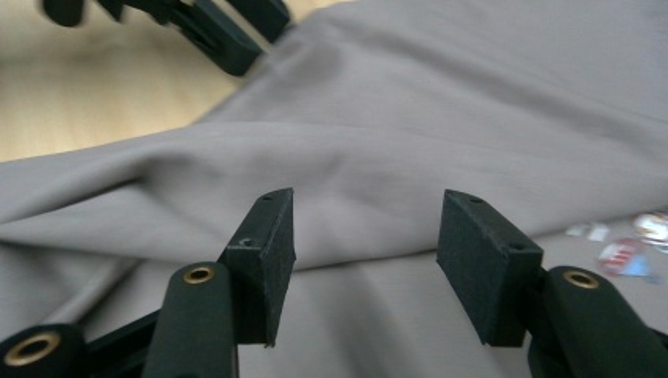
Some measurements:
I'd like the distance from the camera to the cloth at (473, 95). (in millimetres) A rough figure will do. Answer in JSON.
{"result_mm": 197}
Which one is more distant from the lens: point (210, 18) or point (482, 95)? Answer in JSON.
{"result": "point (482, 95)"}
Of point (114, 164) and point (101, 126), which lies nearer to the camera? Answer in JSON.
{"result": "point (114, 164)"}
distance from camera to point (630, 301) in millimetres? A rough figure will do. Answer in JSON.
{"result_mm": 133}
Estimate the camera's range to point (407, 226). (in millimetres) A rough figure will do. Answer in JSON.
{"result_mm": 136}
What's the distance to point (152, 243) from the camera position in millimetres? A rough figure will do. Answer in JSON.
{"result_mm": 127}
